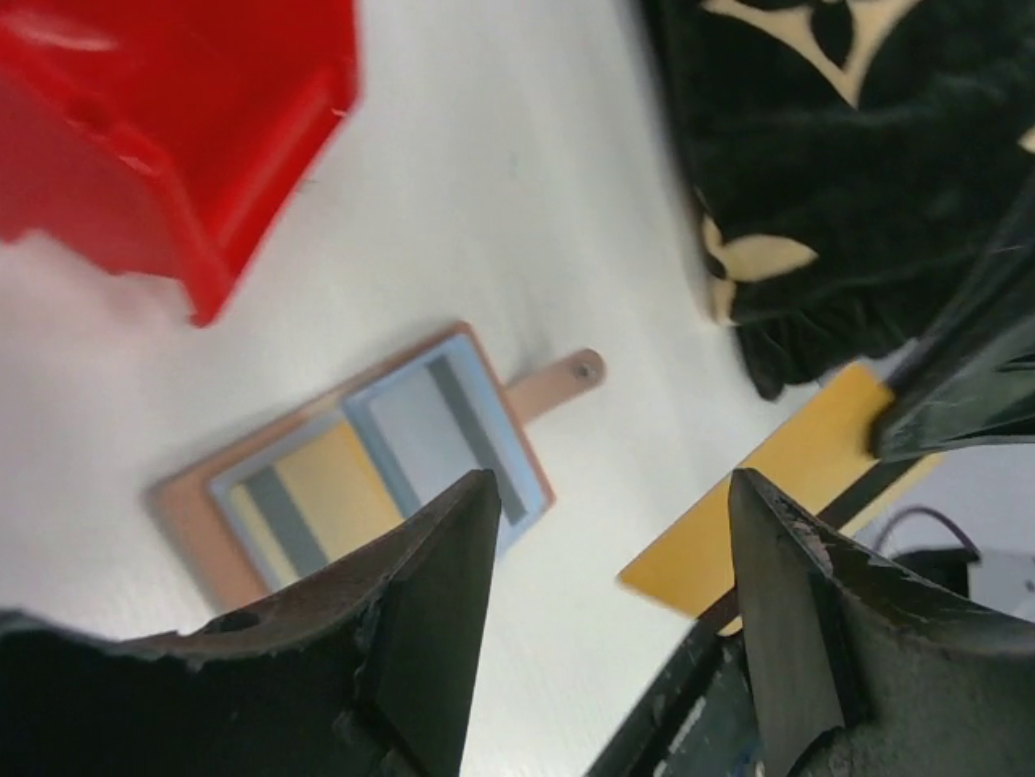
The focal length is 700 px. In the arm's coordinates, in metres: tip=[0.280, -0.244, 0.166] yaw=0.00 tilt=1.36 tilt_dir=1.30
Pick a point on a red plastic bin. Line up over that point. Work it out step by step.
Red plastic bin: at (139, 165)
Spot straight below the gripper: (271, 541)
Offset right in the image ≈ -0.079 m
Offset up in the image ≈ 0.073 m
Image right, in the arm's axes = (cos(yaw), sin(yaw)) = (cos(0.00), sin(0.00)) = (1.000, 0.000)
Image up, in the arm's axes = (-sin(yaw), cos(yaw)) = (0.000, 1.000)
Move = offset right × image right + offset up × image up = -0.079 × (1.000, 0.000) + 0.073 × (0.000, 1.000) = (-0.079, 0.073) m
New position = tip + move = (0.280, -0.244) + (-0.079, 0.073) = (0.201, -0.171) m
Distance to move = √((-0.079)² + 0.073²) = 0.108 m
Already lined up (within 0.02 m)? 0.108 ≥ 0.02, so no
